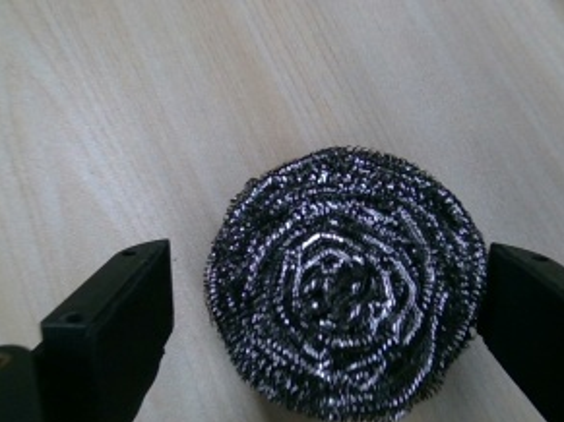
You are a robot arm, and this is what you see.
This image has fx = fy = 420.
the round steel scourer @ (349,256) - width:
5.8 centimeters
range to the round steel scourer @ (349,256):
8.5 centimeters
